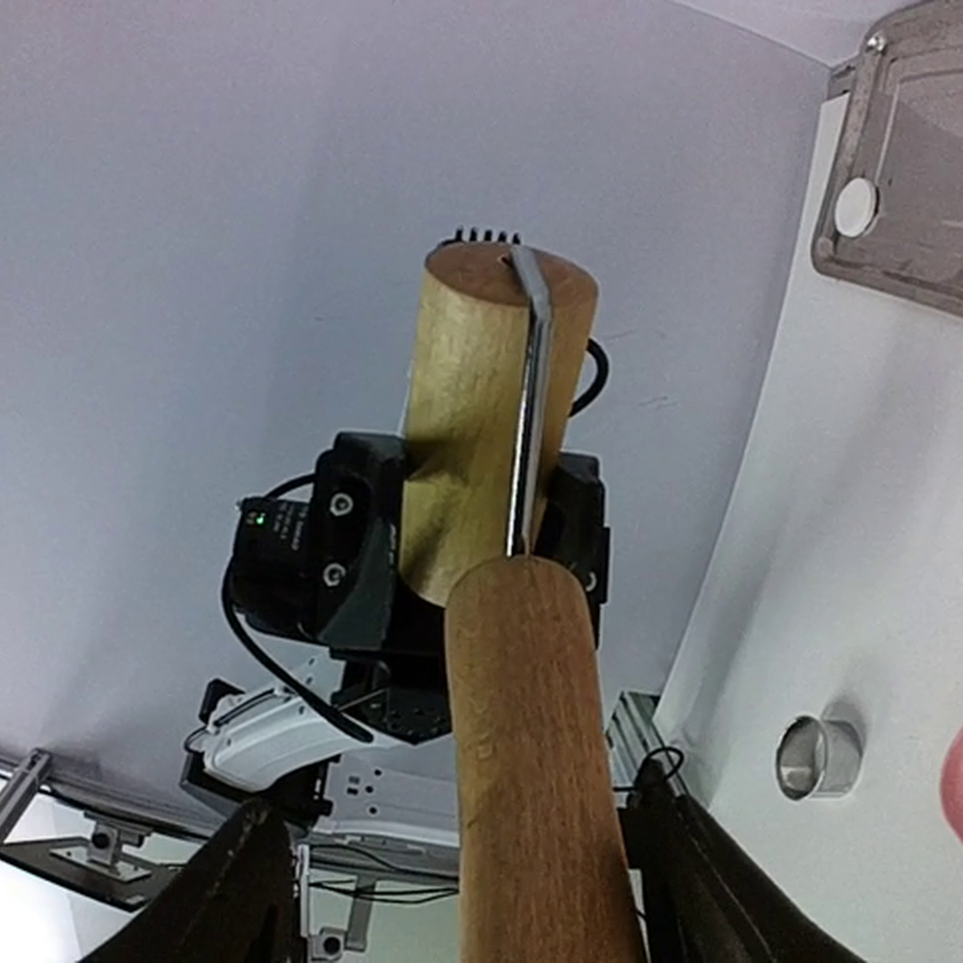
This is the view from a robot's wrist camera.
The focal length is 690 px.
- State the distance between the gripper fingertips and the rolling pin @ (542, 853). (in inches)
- 0.4 in
